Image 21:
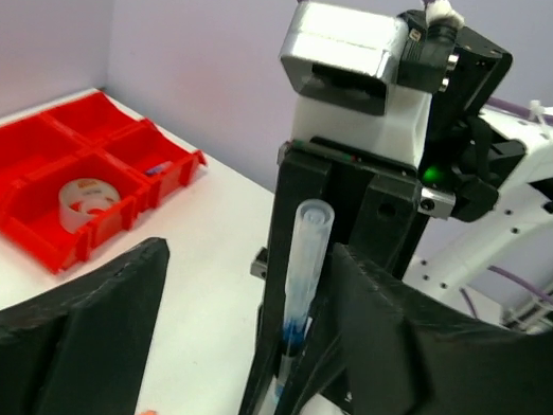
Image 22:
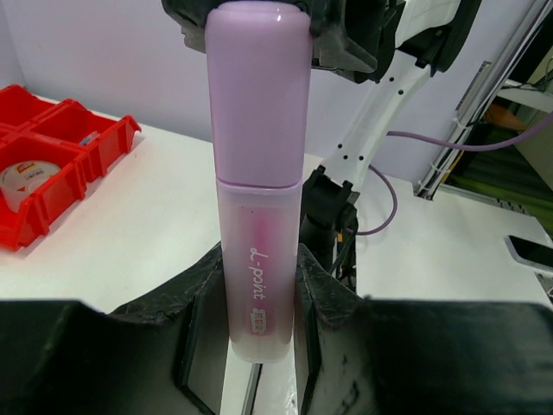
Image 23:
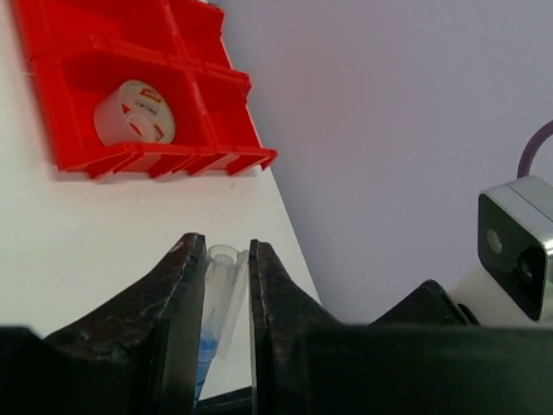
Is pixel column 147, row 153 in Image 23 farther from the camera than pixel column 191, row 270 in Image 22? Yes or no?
Yes

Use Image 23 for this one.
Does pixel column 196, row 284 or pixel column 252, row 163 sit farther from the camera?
Pixel column 252, row 163

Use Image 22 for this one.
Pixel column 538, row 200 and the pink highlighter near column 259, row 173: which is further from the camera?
Pixel column 538, row 200

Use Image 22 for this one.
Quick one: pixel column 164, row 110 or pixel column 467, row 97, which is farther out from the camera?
Pixel column 164, row 110

